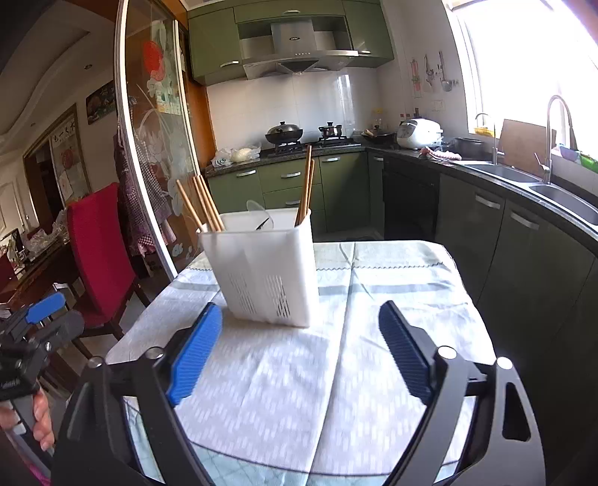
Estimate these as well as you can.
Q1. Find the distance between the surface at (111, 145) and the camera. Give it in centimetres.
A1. About 178 centimetres.

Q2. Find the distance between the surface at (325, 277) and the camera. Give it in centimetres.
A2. About 40 centimetres.

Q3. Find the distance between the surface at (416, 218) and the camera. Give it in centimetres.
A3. About 118 centimetres.

